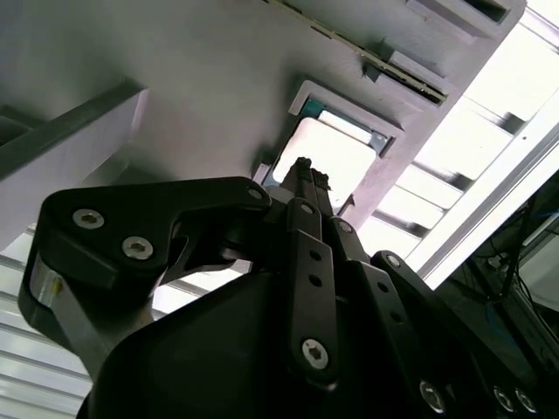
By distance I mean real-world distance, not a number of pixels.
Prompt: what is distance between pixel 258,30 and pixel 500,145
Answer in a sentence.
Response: Measured in 3D, the distance from pixel 258,30 to pixel 500,145 is 144 mm.

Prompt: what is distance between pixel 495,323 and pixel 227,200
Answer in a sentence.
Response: Measured in 3D, the distance from pixel 495,323 to pixel 227,200 is 1726 mm.

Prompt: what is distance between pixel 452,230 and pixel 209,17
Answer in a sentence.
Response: Measured in 3D, the distance from pixel 452,230 to pixel 209,17 is 188 mm.

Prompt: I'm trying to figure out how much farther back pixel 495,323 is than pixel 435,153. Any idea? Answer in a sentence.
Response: Seen from the camera, pixel 495,323 lies further off than pixel 435,153 by about 1267 mm.

